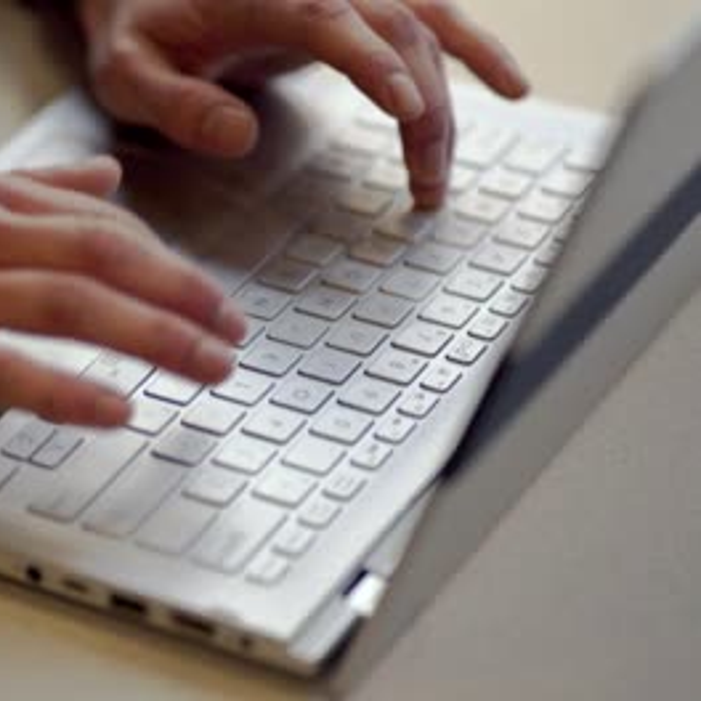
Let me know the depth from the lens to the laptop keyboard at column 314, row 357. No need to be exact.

Maybe 97 cm.

